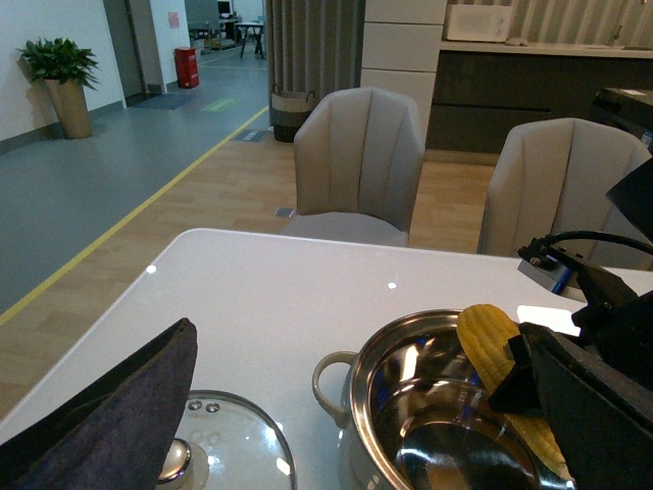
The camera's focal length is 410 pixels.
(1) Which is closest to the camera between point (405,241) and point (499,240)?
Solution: Point (499,240)
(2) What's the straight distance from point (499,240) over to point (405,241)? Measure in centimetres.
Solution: 33.8 cm
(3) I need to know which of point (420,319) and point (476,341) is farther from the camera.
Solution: Point (420,319)
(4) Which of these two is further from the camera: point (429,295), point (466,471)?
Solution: Point (429,295)
